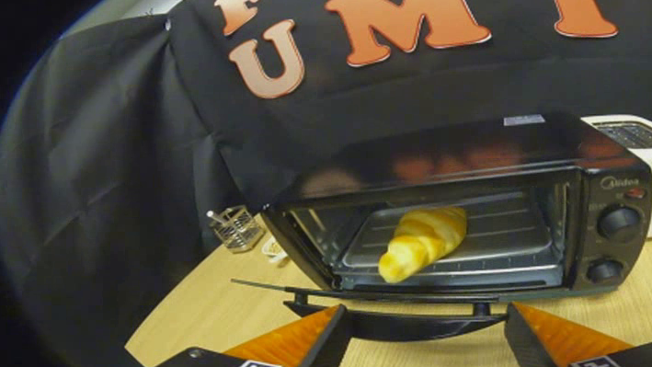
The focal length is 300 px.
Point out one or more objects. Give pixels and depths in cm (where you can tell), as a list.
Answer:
- clear glass holder (235,228)
- golden croissant (422,241): 27.7 cm
- black toaster oven (474,158): 23.8 cm
- curved handle (406,324)

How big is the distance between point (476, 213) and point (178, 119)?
3.882 ft

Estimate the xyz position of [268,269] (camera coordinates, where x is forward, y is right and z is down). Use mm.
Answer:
(588, -125, 192)

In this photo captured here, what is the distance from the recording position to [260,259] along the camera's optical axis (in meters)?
0.645

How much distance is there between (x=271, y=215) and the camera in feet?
1.043

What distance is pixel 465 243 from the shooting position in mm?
292

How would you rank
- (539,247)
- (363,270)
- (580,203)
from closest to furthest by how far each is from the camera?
(580,203) < (539,247) < (363,270)

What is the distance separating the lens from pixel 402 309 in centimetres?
31.5

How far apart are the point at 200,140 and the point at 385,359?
1.169 m

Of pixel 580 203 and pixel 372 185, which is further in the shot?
pixel 372 185

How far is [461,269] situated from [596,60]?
2.262ft

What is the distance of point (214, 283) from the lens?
24.63 inches

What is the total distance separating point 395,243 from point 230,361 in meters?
0.229

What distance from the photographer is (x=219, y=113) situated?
1.132m

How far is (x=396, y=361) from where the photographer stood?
0.832ft

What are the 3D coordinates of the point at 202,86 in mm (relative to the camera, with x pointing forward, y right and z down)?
(1097, -533, -443)

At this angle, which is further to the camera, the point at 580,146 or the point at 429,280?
the point at 429,280

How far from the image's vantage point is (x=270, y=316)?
0.428m
